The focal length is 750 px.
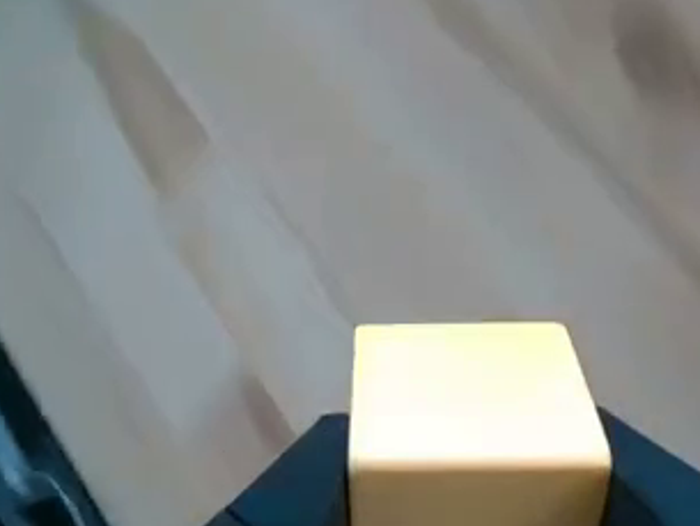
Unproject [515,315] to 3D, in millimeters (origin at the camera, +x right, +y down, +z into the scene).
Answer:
(47, 15, 210)

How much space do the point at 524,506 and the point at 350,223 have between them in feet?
0.523

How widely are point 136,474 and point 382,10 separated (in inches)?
7.32

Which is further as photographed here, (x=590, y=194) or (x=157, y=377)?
(x=157, y=377)

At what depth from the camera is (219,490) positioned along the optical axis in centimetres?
26.0

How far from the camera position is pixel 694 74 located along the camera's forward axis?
189 millimetres

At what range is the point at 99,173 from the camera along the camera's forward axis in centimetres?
28.9

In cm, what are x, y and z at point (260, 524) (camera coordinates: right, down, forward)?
(-0.9, 2.5, 7.0)

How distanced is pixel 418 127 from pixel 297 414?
100 millimetres

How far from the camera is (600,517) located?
0.081 metres

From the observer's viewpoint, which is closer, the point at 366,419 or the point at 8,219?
the point at 366,419

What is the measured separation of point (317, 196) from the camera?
0.796 feet

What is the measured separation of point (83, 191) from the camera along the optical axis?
29.3cm

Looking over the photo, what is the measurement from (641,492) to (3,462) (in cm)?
29.1

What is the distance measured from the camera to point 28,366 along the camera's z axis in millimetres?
308

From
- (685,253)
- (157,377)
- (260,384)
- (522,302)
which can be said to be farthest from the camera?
(157,377)

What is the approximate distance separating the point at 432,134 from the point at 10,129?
0.188 meters

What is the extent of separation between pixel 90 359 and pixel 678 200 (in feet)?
0.714

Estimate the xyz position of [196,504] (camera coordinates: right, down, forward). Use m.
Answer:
(-0.055, 0.087, 0.265)

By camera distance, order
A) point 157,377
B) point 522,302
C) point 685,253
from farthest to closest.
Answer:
point 157,377 > point 522,302 > point 685,253

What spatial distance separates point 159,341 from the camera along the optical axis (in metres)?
0.274

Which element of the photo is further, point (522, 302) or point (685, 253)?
point (522, 302)

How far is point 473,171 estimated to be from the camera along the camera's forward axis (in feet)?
0.712
